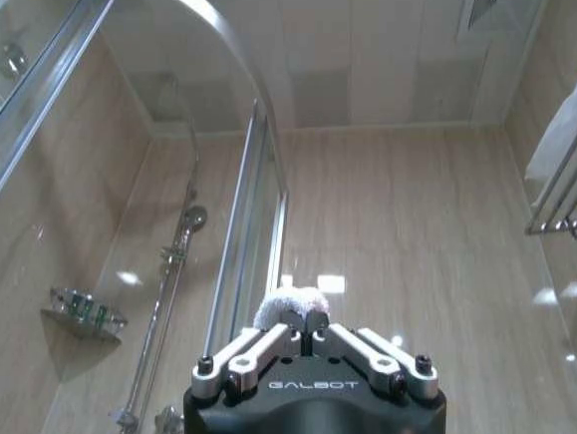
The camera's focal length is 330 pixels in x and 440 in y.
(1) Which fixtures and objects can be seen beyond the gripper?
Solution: Shower head, corner shelf, glass enclosure, rack, white towel
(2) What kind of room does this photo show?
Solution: A bathroom
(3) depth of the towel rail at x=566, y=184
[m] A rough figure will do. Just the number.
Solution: 0.9
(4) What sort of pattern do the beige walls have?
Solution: The beige walls have faint, streaky veining and a glossy finish.
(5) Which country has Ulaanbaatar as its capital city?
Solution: Ulaanbaatar is the capital of Mongolia.
